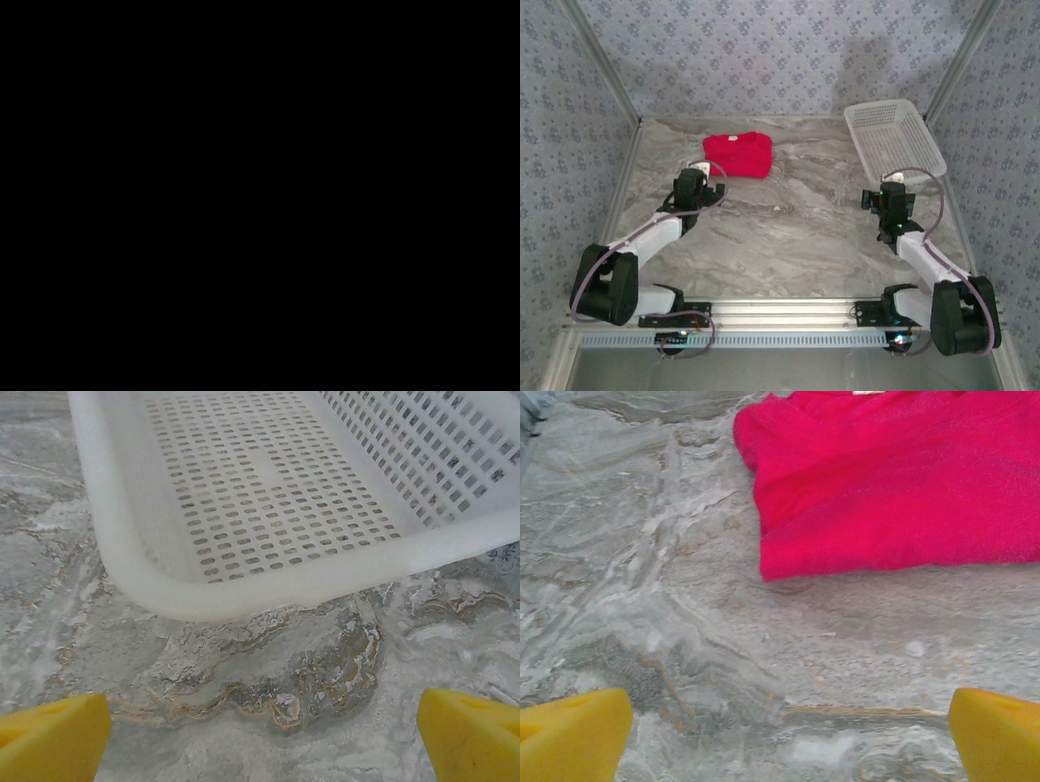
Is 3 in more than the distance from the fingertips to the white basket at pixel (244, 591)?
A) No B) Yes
B) Yes

